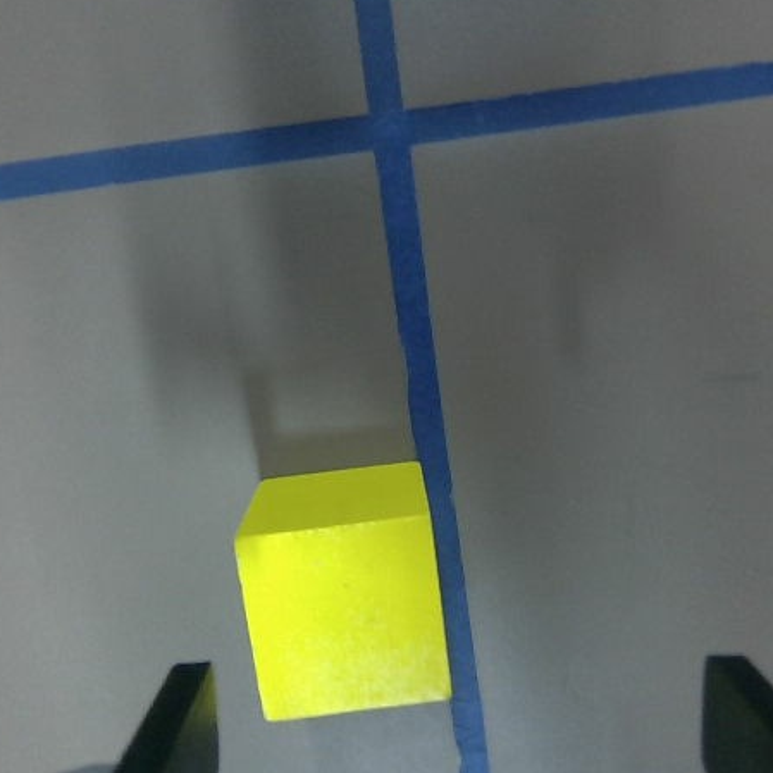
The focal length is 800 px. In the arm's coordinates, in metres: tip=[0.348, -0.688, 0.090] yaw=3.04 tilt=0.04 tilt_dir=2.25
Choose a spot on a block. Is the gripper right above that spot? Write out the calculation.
Block: at (336, 555)
Spot straight below the gripper: (437, 595)
Offset right in the image ≈ -0.024 m
Offset up in the image ≈ 0.012 m
Image right, in the arm's axes = (cos(yaw), sin(yaw)) = (cos(3.04), sin(3.04)) = (-0.995, 0.101)
Image up, in the arm's axes = (-sin(yaw), cos(yaw)) = (-0.101, -0.995)
Move = offset right * image right + offset up * image up = -0.024 * (-0.995, 0.101) + 0.012 * (-0.101, -0.995) = (0.023, -0.014) m
Goal = tip + move = (0.348, -0.688) + (0.023, -0.014) = (0.371, -0.702) m
Distance to move = sqrt(0.023^2 + (-0.014)^2) = 0.027 m
Lined up (within 0.02 m)? 0.027 >= 0.02, so no
